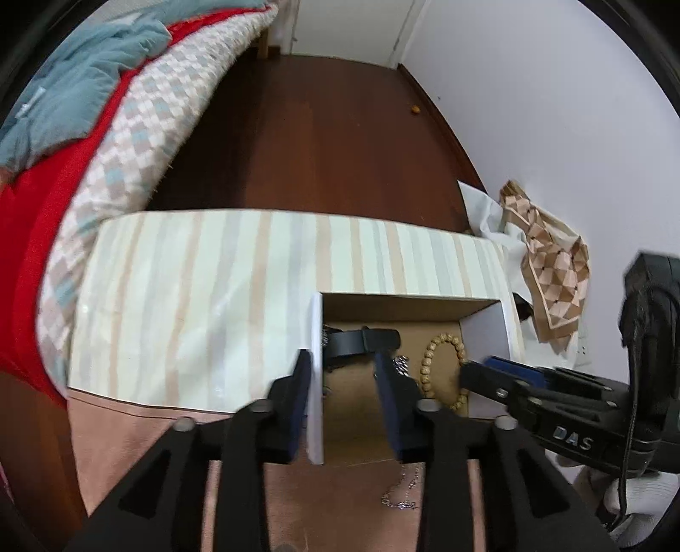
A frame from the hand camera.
[request] Distance of the point at x=459, y=303 from camera < 0.4 metres? Answer yes or no.
[reply] Yes.
[request] Which one is closer to the lens, the point at x=136, y=404 or the point at x=149, y=119, in this image? Reply in plain English.
[reply] Of the point at x=136, y=404 and the point at x=149, y=119, the lower depth value goes to the point at x=136, y=404.
[request] The point at x=228, y=206 is less than 1 metre from camera, true? Answer yes or no.
[reply] Yes.
[request] In terms of depth, which comes first from the camera: the point at x=528, y=318 or the point at x=209, y=124? Reply in plain English.
[reply] In the depth comparison of the point at x=528, y=318 and the point at x=209, y=124, the closer one is the point at x=528, y=318.
[request] How far apart, point to point, are the point at x=136, y=404 and the point at x=149, y=119? Reply in plain English.
[reply] The 3D distance between the point at x=136, y=404 and the point at x=149, y=119 comes to 0.424 metres.
